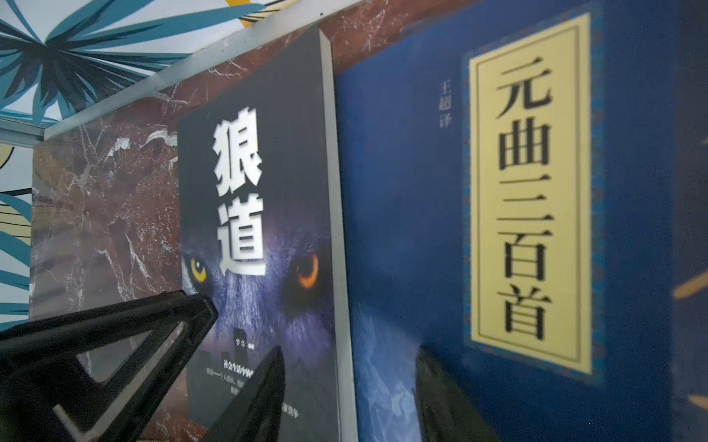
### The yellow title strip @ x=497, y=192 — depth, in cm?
Roughly 7.7 cm from the viewpoint.

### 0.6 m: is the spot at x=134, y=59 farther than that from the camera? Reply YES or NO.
NO

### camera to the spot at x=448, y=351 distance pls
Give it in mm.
86 mm from the camera.

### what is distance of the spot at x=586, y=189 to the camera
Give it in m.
Roughly 0.063 m.

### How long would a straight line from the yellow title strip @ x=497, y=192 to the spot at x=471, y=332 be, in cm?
Somewhere around 4.3 cm.

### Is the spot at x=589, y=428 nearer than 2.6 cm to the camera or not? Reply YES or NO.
NO

